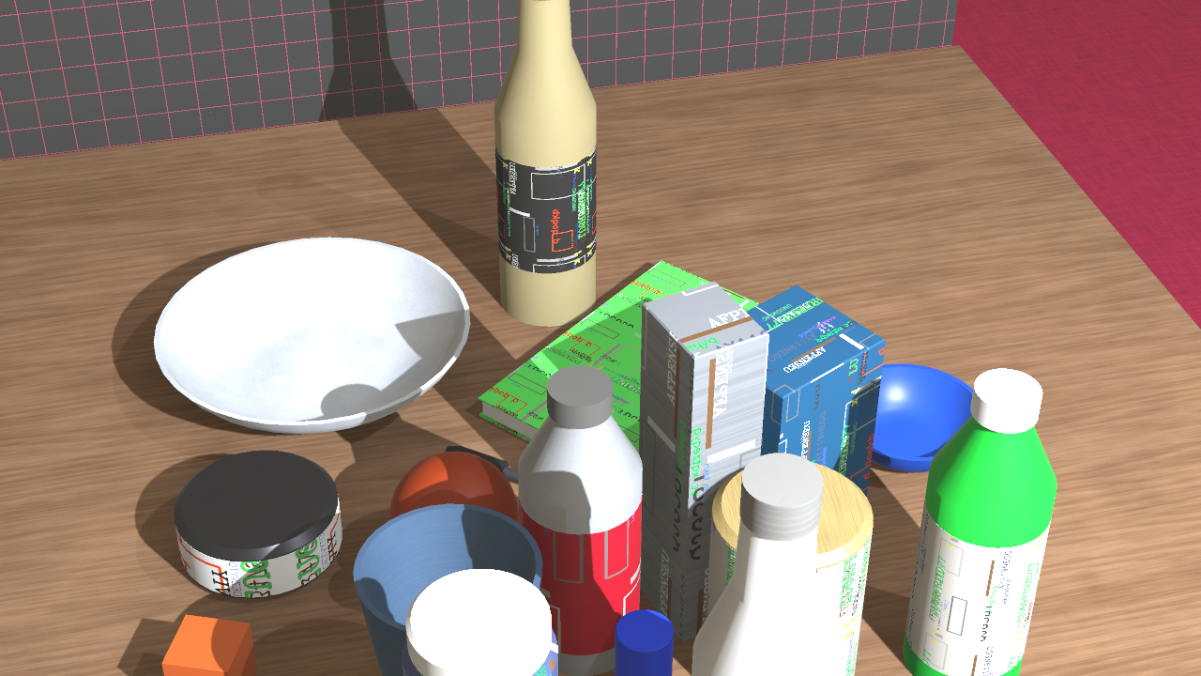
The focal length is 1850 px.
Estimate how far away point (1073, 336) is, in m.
1.14
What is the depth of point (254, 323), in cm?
112.8
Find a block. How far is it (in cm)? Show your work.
Pixel: (211, 649)
Edge pixels: (171, 645), (252, 645)
Size in pixels = 252 - 171 = 81 px
True size ≈ 3.8 cm
Depth = focal length · true size / size in pixels = 1850 · 3.8 / 81 = 86.8 cm
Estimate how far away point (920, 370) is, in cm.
106.6
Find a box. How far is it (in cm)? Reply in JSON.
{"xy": [693, 437], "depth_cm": 84.8}
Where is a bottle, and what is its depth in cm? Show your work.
Pixel: (982, 536)
Edge pixels: (923, 516), (1047, 535)
Size in pixels = √((1047 - 923)² + (535 - 516)²) = 125 px
True size ≈ 5.7 cm
Depth = focal length · true size / size in pixels = 1850 · 5.7 / 125 = 84.4 cm
